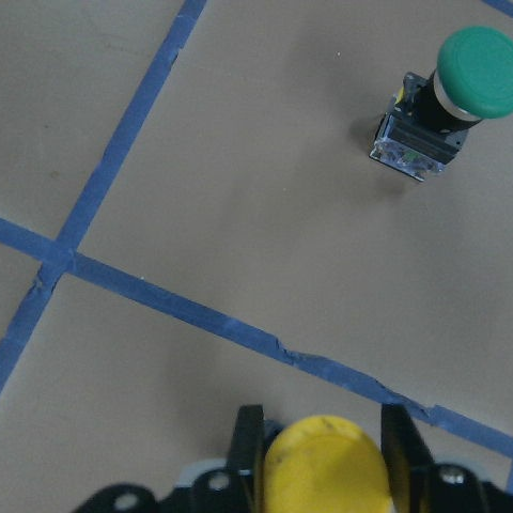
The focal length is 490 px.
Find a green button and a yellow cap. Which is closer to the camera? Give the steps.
Green button: pixel (482, 70), depth ≈ 18.8 cm
Yellow cap: pixel (326, 467), depth ≈ 13.1 cm
Comparison: 13.1 < 18.8
Answer: yellow cap
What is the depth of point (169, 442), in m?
0.211
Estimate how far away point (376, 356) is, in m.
0.236
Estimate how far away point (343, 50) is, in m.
0.264
